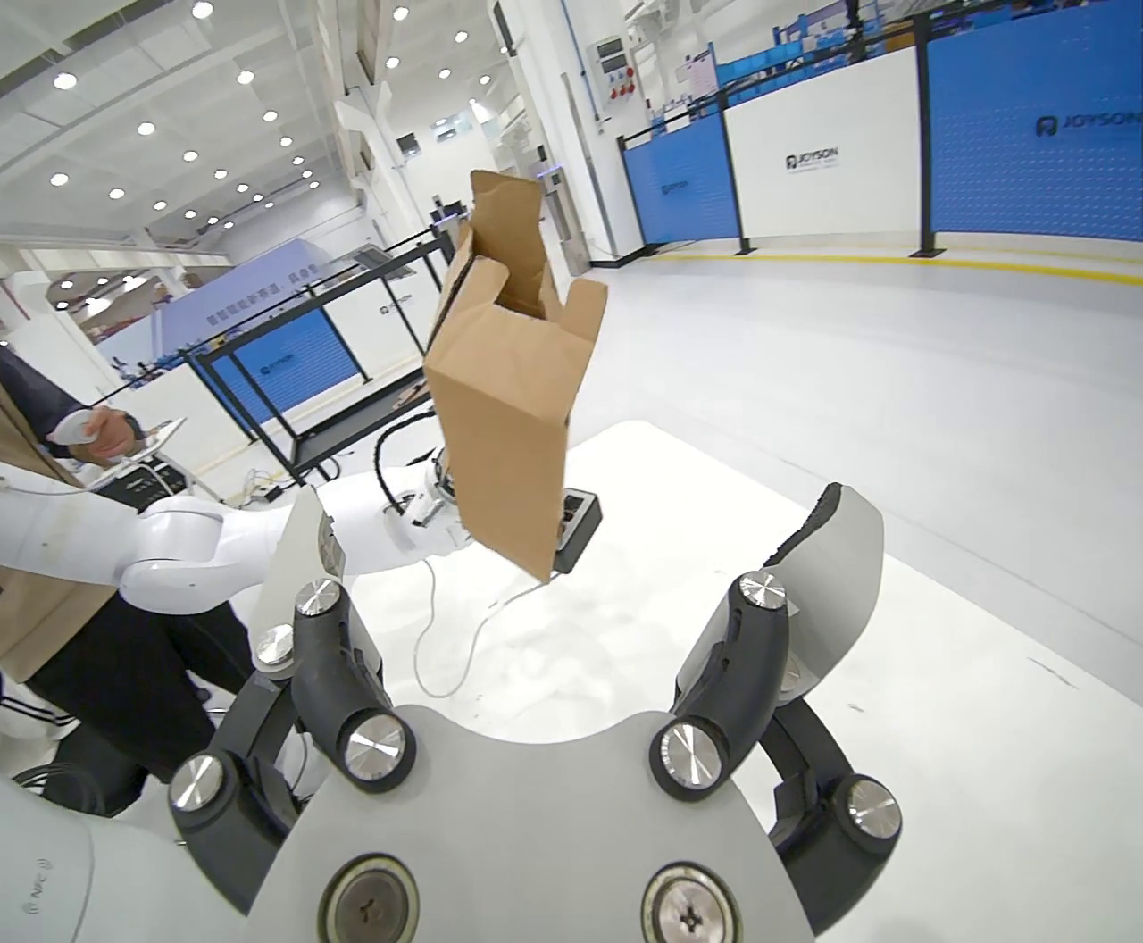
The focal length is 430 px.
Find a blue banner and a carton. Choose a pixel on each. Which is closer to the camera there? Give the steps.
Blue banner: pixel (680, 175), depth ~ 334.9 cm
Carton: pixel (510, 352), depth ~ 18.9 cm
Depths: 18.9 < 334.9
Closer: carton
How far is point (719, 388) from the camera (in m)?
1.870
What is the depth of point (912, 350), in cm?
156.0
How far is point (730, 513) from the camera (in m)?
0.532
